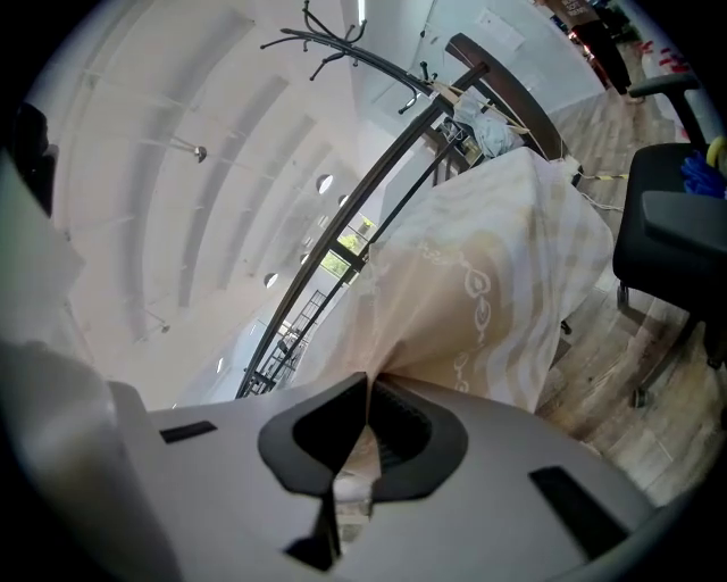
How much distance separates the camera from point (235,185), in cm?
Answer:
Point (235,185) has a depth from the camera of 282.3 centimetres.
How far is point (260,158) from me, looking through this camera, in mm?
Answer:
In this image, the depth of point (260,158) is roughly 2819 millimetres.
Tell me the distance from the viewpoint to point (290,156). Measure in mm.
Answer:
Seen from the camera, point (290,156) lies at a depth of 3410 millimetres.
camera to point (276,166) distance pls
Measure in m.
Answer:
The camera sees point (276,166) at a depth of 3.344 metres.
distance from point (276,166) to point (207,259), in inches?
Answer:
A string stretched from point (276,166) to point (207,259) would measure 113.6 inches.
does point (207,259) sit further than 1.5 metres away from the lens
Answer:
Yep.
